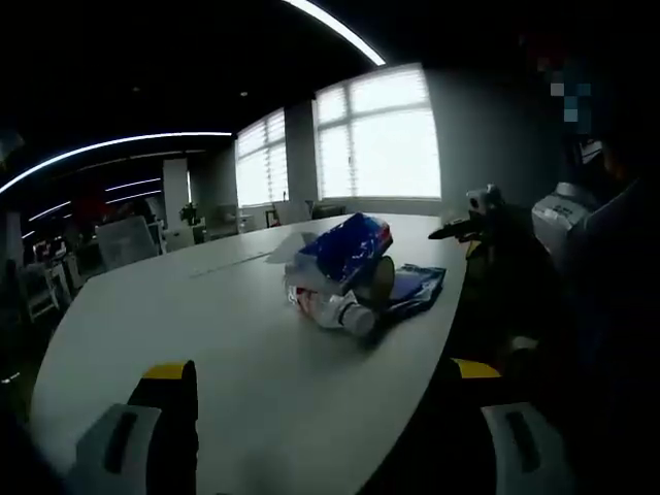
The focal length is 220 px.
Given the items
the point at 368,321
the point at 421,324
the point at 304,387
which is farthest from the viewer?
the point at 421,324

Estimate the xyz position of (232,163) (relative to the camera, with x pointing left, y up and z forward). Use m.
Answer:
(2.294, 2.413, 4.608)

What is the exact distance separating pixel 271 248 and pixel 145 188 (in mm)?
5827

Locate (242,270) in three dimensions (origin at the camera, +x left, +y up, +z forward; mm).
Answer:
(223, -22, 555)

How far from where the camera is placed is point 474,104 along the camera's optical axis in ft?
4.838

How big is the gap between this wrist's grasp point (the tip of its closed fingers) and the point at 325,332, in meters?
0.160

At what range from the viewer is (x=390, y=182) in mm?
2557

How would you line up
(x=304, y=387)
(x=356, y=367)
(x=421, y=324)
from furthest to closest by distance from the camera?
(x=421, y=324)
(x=356, y=367)
(x=304, y=387)

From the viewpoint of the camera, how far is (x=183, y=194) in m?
4.632

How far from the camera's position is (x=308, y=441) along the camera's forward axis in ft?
0.415

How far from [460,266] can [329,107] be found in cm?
335.4

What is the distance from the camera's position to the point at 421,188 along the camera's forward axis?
7.595 ft

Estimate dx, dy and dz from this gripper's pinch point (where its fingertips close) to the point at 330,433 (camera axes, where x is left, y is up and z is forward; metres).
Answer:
(-0.006, -0.085, 0.009)

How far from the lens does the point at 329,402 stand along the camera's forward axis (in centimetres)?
16.7

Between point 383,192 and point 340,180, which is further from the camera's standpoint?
point 340,180

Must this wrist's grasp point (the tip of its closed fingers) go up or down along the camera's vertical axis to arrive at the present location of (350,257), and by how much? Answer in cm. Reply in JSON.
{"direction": "up", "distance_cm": 5.7}

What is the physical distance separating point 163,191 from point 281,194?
3.316 m

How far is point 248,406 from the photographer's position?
15.9 cm

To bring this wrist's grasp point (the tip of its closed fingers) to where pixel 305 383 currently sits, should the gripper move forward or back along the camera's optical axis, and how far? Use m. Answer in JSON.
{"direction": "forward", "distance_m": 0.068}

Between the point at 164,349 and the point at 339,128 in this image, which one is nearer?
the point at 164,349

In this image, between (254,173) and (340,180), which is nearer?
(340,180)

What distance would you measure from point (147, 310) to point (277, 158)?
4.002 m

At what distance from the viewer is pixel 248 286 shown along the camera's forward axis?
1.478 ft

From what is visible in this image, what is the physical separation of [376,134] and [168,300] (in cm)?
289.4

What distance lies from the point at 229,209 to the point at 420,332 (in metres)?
2.958

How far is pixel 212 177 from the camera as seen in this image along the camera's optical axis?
17.057 feet

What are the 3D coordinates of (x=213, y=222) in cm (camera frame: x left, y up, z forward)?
(149.9, 53.4, 261.4)
